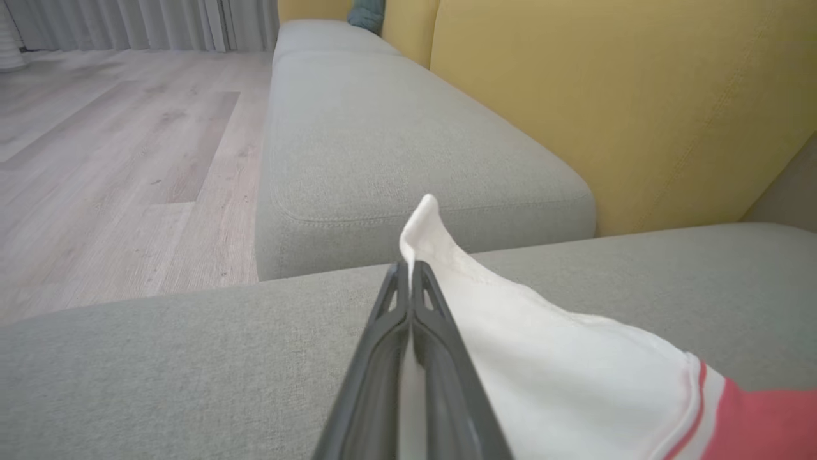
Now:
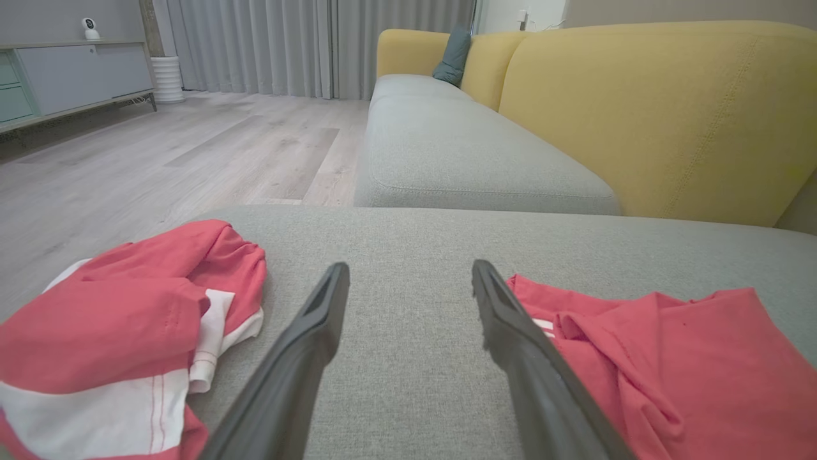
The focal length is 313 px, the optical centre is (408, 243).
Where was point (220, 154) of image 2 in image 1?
[76, 144]
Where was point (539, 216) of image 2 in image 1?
[538, 279]
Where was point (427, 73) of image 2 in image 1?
[340, 18]
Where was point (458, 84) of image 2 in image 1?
[379, 32]
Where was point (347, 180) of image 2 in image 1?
[256, 165]
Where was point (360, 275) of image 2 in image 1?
out of view
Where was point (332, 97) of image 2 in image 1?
[228, 49]
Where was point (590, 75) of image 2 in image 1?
[547, 28]
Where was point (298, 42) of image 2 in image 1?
out of view
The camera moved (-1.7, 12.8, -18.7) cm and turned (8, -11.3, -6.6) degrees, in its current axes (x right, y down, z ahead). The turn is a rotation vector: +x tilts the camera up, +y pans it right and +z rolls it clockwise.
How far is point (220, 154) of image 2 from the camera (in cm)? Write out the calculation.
In image 1: (76, 144)
Lens distortion: too large to triangulate
Estimated depth ≈ 164.5 cm
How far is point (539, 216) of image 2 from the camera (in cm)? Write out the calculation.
In image 1: (538, 279)
Lens distortion: small
Without the rotation = (538, 279) rotated by (-8, 11.3, 6.6) degrees = (615, 352)
Shift in y = 352 - 216 = 136 px
Pixels from centre = 352 - 243 = 109 px
Depth = (focal length × move down - pixels from centre × move ahead) / shift = (313 × 12.8 - 109 × (-18.7)) / 136 = (4006.4 - (-2038.3)) / 136 = 6044.7 / 136 = 44.4 cm
